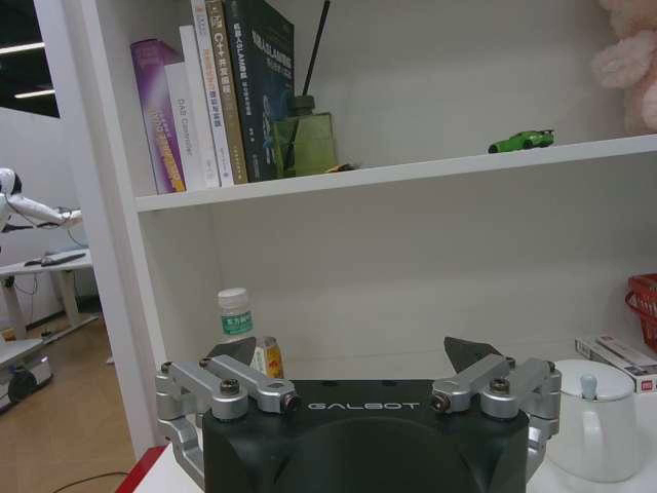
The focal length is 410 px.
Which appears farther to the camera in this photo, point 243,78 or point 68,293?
point 68,293

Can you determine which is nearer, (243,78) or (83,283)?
(243,78)

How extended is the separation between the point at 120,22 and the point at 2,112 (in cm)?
456.7

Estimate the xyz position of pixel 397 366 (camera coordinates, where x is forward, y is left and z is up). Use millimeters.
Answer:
(755, -127, -215)

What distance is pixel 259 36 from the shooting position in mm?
556

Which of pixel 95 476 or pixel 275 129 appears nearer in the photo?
pixel 275 129

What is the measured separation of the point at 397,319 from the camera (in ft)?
2.483

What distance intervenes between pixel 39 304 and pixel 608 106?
15.825 ft

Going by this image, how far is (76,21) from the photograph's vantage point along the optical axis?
72.2 cm

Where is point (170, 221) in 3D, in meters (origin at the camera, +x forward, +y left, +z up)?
(0.600, 0.237, 0.045)

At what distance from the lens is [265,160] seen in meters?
0.553

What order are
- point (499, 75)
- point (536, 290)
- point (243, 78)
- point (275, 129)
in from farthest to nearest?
1. point (536, 290)
2. point (499, 75)
3. point (275, 129)
4. point (243, 78)

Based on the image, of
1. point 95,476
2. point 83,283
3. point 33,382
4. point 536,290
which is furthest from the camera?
point 83,283

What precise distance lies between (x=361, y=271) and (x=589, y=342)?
40.2 centimetres

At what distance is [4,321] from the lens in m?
3.476

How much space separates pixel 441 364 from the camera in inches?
29.06

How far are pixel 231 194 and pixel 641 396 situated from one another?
0.610 m

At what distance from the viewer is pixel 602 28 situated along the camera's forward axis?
0.634m

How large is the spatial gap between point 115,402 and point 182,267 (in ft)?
6.935

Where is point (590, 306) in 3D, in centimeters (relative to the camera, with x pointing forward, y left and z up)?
(71.8, -46.8, -10.0)

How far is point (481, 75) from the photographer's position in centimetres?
66.6

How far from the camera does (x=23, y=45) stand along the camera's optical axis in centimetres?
427.7

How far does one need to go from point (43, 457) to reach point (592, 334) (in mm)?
2281
